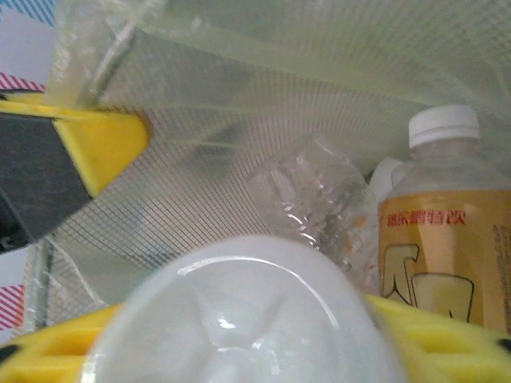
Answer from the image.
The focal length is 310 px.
The gap from the gripper tips to the orange-labelled bottle seen at (443, 239) is around 83 millimeters.
